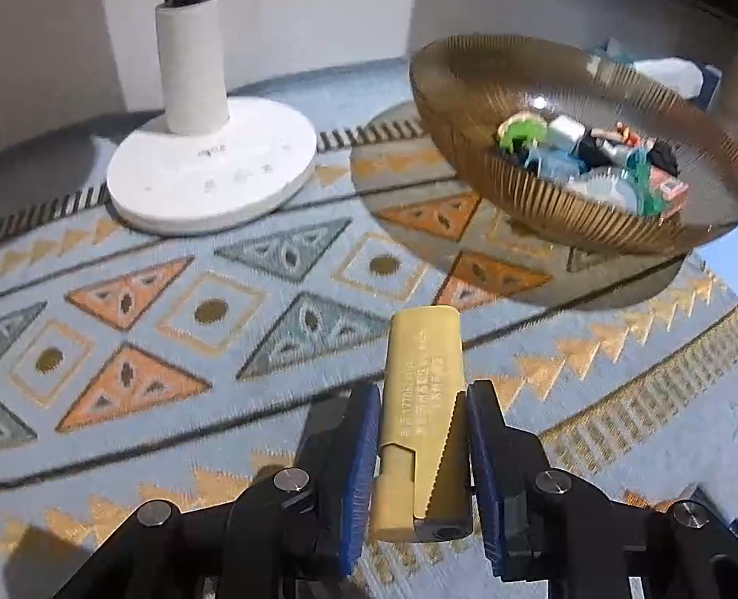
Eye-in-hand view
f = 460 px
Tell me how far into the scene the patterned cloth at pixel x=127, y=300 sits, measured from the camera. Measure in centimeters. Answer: 23.3 centimeters
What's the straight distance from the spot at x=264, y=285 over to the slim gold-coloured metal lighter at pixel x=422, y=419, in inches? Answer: 6.1 inches
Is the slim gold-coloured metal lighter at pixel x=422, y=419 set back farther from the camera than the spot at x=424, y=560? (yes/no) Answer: no
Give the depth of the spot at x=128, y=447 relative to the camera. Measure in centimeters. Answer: 18.0 centimeters
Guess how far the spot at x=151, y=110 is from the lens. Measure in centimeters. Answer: 35.3 centimeters
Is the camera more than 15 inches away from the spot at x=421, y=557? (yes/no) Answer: no
